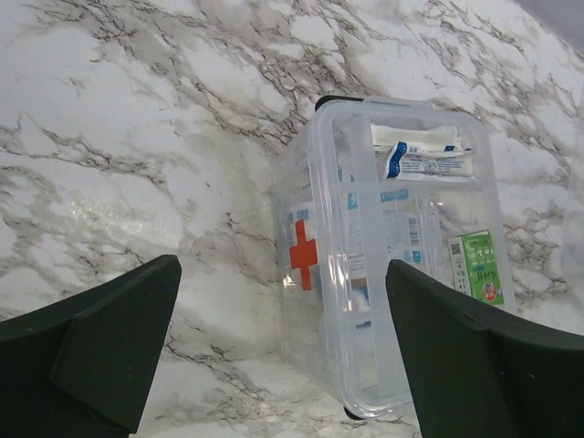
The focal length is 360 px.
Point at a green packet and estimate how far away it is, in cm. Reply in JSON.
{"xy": [473, 259], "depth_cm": 27.5}
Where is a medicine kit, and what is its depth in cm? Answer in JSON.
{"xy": [384, 180], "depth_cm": 27.1}
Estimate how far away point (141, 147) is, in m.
0.315
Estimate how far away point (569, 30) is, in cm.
58.7
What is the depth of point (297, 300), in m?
0.319
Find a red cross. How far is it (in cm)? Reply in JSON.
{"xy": [303, 255], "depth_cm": 28.7}
